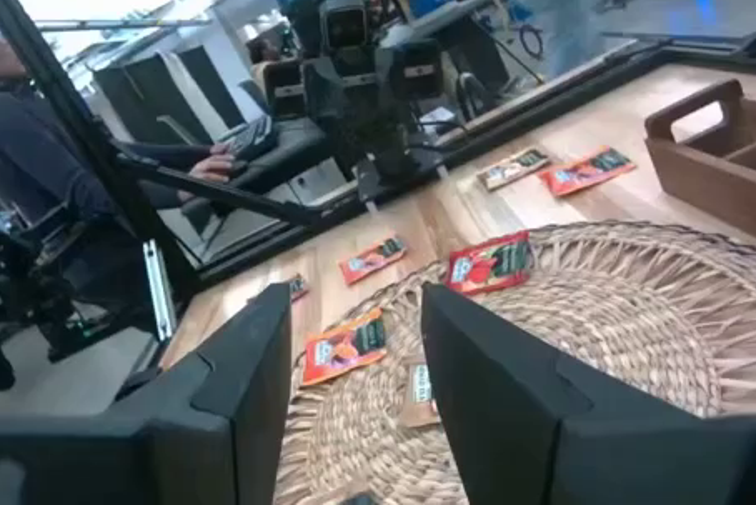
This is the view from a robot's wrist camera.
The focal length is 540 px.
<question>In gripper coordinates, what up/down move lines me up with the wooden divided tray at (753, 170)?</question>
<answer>down 3.7 centimeters</answer>
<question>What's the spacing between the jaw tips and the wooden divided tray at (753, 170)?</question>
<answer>34.1 centimeters</answer>
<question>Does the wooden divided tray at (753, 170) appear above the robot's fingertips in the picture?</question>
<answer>yes</answer>
